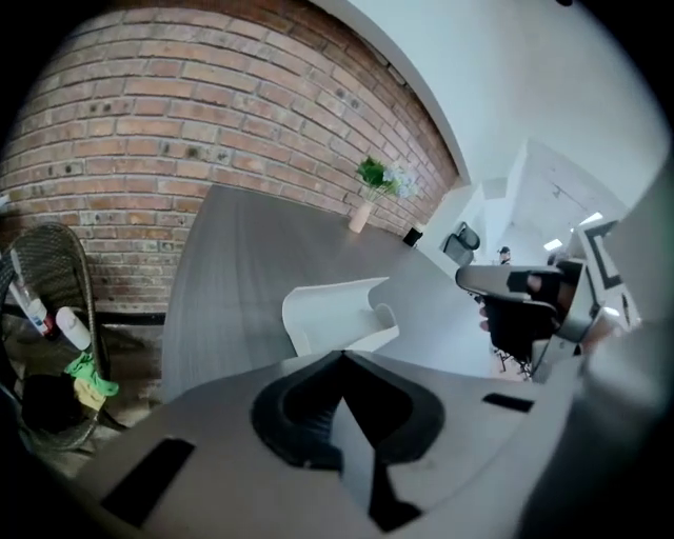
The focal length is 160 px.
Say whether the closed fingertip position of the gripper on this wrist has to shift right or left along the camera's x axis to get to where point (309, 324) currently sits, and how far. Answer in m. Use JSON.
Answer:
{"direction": "left", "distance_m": 0.045}

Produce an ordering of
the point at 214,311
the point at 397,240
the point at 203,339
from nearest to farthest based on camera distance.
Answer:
the point at 203,339 → the point at 214,311 → the point at 397,240

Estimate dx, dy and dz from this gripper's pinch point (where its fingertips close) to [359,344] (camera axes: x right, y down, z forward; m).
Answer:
(0.016, 0.033, 0.059)

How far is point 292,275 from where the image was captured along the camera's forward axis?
0.833 ft

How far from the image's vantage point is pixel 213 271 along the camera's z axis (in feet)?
0.598

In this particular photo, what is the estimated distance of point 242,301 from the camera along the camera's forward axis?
17.4 cm

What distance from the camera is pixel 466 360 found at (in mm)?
275

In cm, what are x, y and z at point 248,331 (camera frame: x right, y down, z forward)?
(-9.7, 6.6, 15.0)

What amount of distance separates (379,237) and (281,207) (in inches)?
18.42

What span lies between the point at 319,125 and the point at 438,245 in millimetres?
1162

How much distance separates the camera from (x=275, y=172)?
0.488 meters

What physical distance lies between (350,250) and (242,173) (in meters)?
0.443

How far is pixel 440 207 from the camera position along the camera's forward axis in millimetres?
1119

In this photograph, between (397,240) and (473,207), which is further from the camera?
(473,207)

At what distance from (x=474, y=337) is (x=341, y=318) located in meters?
0.480

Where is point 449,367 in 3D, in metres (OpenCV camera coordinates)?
(0.210, 0.188, 0.237)

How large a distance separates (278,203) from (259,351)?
485 millimetres

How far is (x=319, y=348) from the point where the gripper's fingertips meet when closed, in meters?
0.082

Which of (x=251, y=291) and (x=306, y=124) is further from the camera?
(x=306, y=124)

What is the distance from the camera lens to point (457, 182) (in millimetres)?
1003

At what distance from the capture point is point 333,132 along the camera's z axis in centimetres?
47.8

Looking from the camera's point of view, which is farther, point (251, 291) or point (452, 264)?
point (452, 264)

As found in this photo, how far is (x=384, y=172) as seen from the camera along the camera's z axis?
0.470m

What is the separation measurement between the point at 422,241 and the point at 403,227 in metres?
0.173

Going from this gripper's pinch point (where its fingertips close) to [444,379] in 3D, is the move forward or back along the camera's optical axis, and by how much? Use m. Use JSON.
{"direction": "back", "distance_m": 0.055}

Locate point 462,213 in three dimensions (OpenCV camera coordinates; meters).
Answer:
(0.976, -0.443, 1.022)

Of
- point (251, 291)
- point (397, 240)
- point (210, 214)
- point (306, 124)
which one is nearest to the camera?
point (251, 291)
